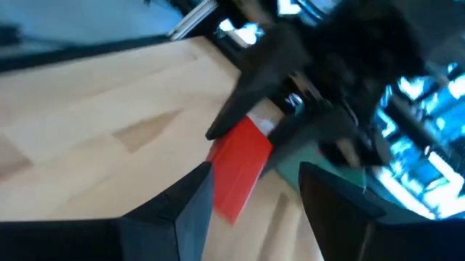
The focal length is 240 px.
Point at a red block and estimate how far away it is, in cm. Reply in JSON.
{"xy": [241, 151], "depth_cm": 13.5}
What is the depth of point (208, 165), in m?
0.102
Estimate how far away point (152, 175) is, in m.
0.248
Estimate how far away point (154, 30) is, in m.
0.431
